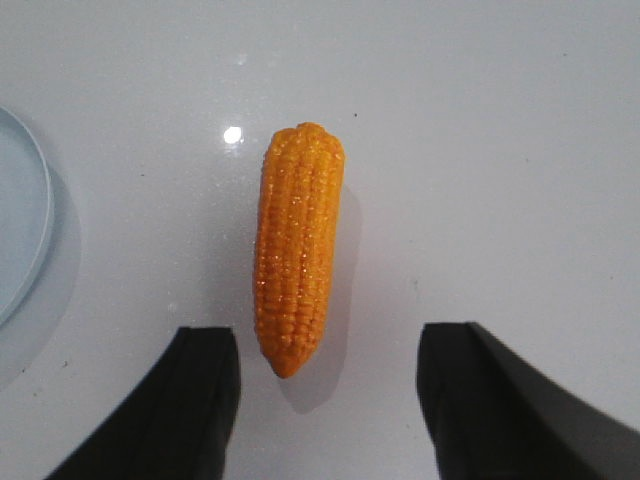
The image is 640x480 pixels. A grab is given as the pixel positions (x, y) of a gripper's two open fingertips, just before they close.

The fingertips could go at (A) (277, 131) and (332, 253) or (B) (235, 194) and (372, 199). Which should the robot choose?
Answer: B

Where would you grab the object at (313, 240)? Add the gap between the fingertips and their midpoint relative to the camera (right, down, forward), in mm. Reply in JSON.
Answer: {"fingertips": [[242, 243], [354, 255]], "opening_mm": 64, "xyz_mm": [-11, 12, 277]}

